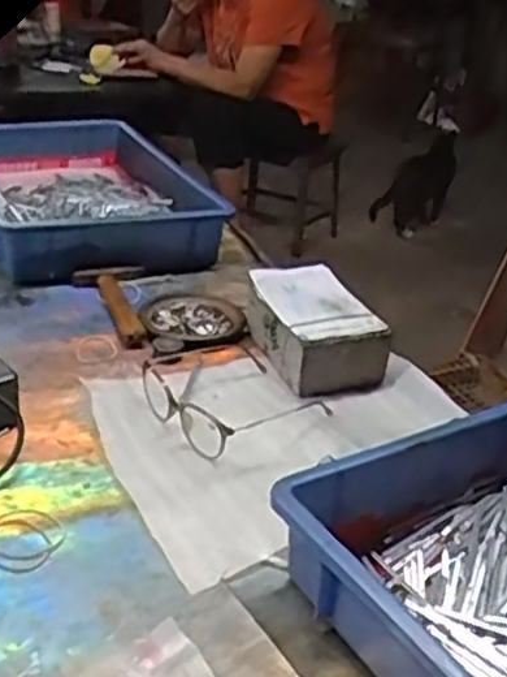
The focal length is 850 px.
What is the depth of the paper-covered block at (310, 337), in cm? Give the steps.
Endpoints: (250, 329), (391, 329)
Physical span ≈ 14.8 cm
Span in the image = 391 - 250 = 141 px
Depth = focal length · physical span / span in the image = 850 · 14.8 / 141 = 89.2 cm
